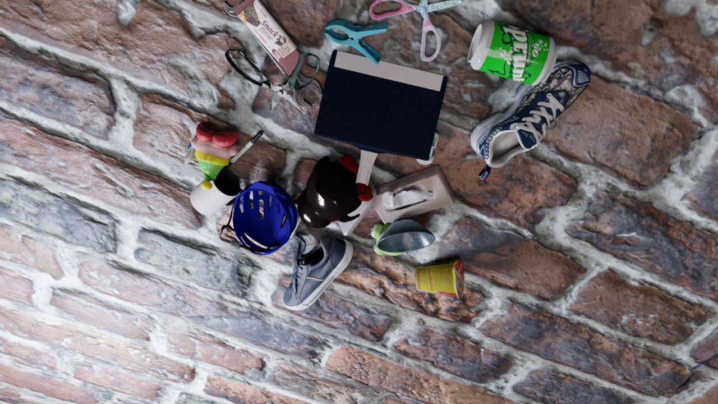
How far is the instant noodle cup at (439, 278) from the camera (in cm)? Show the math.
Edge pixels: (415, 278), (464, 278)
Physical size ≈ 12.7 cm
Size in the image = 464 - 415 = 49 px
Focal length ≈ 510 px
Depth = focal length · physical size / size in the image = 510 · 12.7 / 49 = 132.2 cm
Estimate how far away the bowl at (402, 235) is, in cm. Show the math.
Edge pixels: (377, 245), (433, 234)
Physical size ≈ 13.5 cm
Size in the image = √((433 - 377)² + (245 - 234)²) = 57 px
Depth = focal length · physical size / size in the image = 510 · 13.5 / 57 = 120.8 cm
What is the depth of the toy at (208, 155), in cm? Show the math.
Edge pixels: (227, 131), (203, 188)
Physical size ≈ 14.1 cm
Size in the image = √((227 - 203)² + (188 - 131)²) = 62 px
Depth = focal length · physical size / size in the image = 510 · 14.1 / 62 = 116.0 cm
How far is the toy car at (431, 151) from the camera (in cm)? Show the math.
Edge pixels: (438, 133), (417, 162)
Physical size ≈ 7.7 cm
Size in the image = √((438 - 417)² + (162 - 133)²) = 36 px
Depth = focal length · physical size / size in the image = 510 · 7.7 / 36 = 109.1 cm
